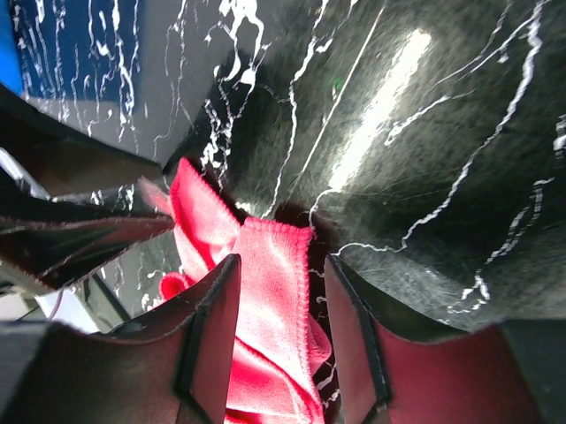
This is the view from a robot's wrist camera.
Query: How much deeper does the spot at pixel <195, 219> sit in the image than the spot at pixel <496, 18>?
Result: 137 millimeters.
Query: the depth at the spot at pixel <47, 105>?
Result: 371 millimeters.
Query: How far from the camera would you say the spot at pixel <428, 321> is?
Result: 76 millimeters.
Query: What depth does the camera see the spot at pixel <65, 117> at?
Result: 347 millimeters.
